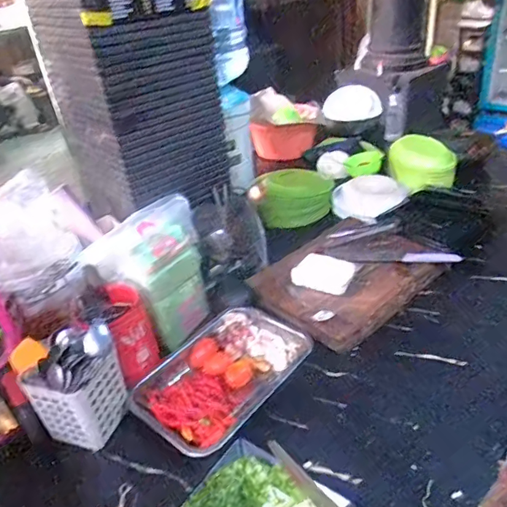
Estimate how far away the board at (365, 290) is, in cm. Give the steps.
Opposite edges: (248, 282), (447, 266)
Physical span ~ 42.2 cm
Apparent span = sqrt((447 - 248)**2 + (282 - 266)**2) = 200 px
Focal length ~ 470 px
Depth = focal length * physical span / apparent span = 470 * 42.2 / 200 = 99.2 cm
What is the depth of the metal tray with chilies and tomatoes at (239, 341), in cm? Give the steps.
Opposite edges: (272, 317), (160, 435)
Physical span ~ 28.3 cm
Apparent span = sqrt((272 - 160)**2 + (435 - 317)**2) = 163 px
Depth = focal length * physical span / apparent span = 470 * 28.3 / 163 = 81.6 cm
